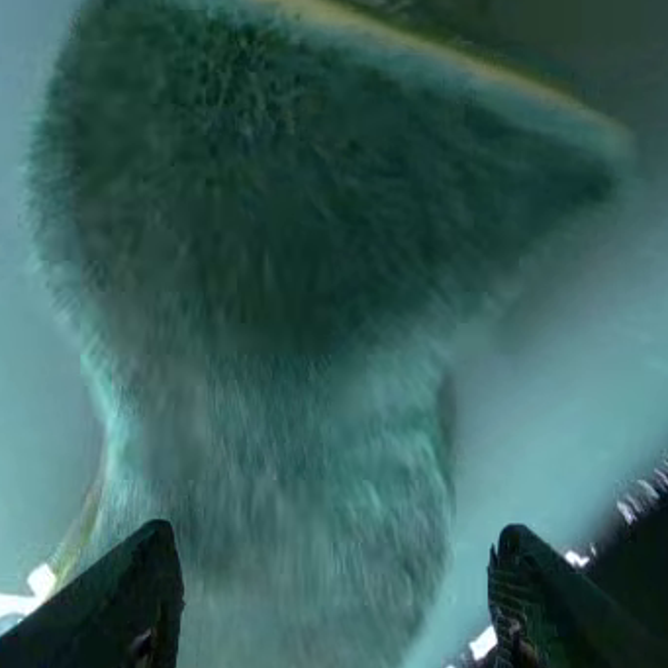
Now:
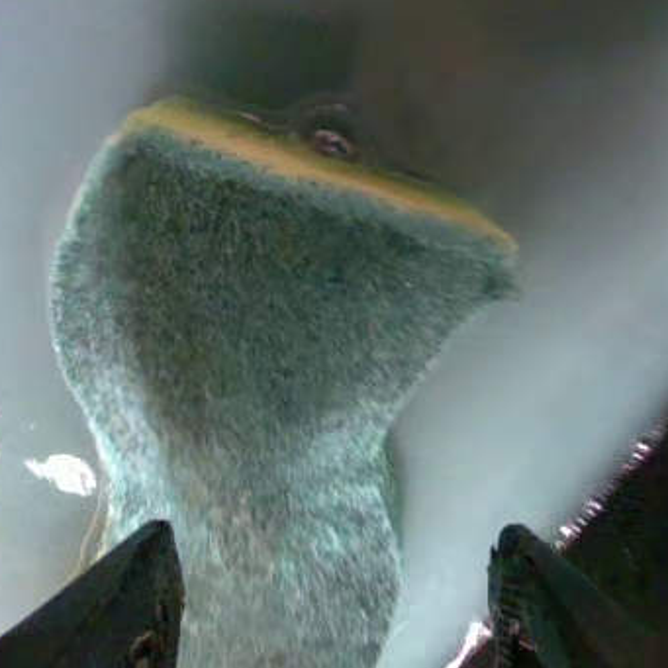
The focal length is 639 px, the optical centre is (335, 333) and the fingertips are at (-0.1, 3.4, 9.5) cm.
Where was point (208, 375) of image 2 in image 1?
[224, 299]
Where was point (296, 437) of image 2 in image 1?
[333, 379]
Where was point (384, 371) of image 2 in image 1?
[446, 297]
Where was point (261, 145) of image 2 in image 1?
out of view
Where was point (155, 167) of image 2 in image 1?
[145, 8]
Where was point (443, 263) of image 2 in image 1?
[532, 151]
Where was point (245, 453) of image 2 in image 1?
[269, 399]
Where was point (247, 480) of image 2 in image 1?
[272, 432]
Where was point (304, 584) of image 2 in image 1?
[340, 550]
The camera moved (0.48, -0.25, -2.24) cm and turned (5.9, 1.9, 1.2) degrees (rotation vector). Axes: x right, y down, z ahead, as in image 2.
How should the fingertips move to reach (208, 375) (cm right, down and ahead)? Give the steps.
In image 1: (224, 299)
Lens distortion: small
With the camera's turn undone = (224, 299) rotated by (-5.9, -1.9, -1.2) degrees = (202, 367)
Disparity in y = 367 − 375 = -8 px, too small to triangulate
Depth ≈ 10.2 cm
Right of the camera = (x − centre x) × depth / focal length = (208 − 335) × 10.2 / 639 = -2.0 cm
Down from the camera = (y − centre y) × depth / focal length = (375 − 333) × 10.2 / 639 = 0.7 cm
From the fingertips = (right, down, depth) − fingertips = (-2.0, 0.7, 10.2) − (-0.1, 3.4, 9.5) = (-1.9, -2.7, 0.7) cm
Between the fingers? no
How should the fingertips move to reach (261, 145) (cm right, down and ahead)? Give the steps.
In image 1: out of view, so can't triangulate
Depth ≈ 10.1 cm
Right of the camera = (x − centre x) × depth / focal length = (261 − 335) × 10.1 / 639 = -1.2 cm
Down from the camera = (y − centre y) × depth / focal length = (145 − 333) × 10.1 / 639 = -3.0 cm
From the fingertips = (right, down, depth) − fingertips = (-1.2, -3.0, 10.1) − (-0.1, 3.4, 9.5) = (-1.1, -6.4, 0.6) cm
Between the fingers? no
